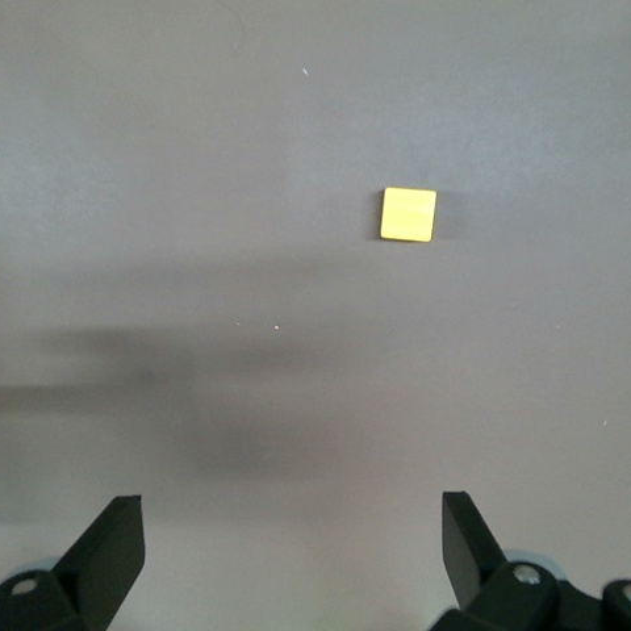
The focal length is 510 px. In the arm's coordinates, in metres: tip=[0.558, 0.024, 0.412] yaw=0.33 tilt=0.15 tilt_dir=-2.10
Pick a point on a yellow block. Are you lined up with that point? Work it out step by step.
Yellow block: at (406, 207)
Where the gripper would land: (355, 291)
Offset right in the image ≈ 0.053 m
Offset up in the image ≈ 0.092 m
Image right, in the arm's axes = (cos(yaw), sin(yaw)) = (cos(0.33), sin(0.33)) = (0.946, 0.324)
Image up, in the arm's axes = (-sin(yaw), cos(yaw)) = (-0.324, 0.946)
Move = offset right × image right + offset up × image up = 0.053 × (0.946, 0.324) + 0.092 × (-0.324, 0.946) = (0.020, 0.104) m
Goal = tip + move = (0.558, 0.024) + (0.020, 0.104) = (0.578, 0.128) m
Length of the move = √(0.020² + 0.104²) = 0.106 m
Lined up (within 0.02 m)? 0.106 ≥ 0.02, so no
